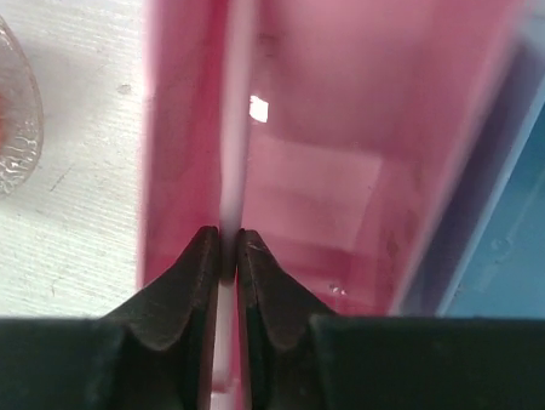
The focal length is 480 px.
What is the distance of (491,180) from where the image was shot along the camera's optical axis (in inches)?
4.46

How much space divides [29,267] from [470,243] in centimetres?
22.0

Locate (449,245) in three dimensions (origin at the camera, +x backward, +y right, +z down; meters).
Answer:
(-0.133, 0.048, 0.011)

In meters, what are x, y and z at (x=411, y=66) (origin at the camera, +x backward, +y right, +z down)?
(-0.167, 0.048, -0.048)

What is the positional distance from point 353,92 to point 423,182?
41 millimetres

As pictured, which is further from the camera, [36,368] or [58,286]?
[58,286]

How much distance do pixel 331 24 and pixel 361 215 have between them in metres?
0.077

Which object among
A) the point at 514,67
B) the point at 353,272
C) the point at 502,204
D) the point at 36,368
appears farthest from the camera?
the point at 353,272

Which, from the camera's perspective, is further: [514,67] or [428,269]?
[428,269]

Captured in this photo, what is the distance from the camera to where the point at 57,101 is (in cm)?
19.3

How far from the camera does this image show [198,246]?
0.123 m

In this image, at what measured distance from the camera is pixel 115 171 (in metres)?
0.207

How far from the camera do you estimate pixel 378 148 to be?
0.183 meters

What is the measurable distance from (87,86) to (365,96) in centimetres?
11.0

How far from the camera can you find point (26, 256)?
0.243 m

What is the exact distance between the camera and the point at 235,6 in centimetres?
16.7

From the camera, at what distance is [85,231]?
0.747 feet

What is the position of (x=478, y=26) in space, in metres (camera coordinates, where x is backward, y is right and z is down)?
(-0.156, 0.067, -0.058)

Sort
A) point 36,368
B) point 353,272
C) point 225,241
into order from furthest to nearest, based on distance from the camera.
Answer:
point 353,272 > point 225,241 > point 36,368

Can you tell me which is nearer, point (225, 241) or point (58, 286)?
point (225, 241)

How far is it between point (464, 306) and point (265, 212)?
0.094 meters

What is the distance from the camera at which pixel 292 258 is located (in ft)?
0.705
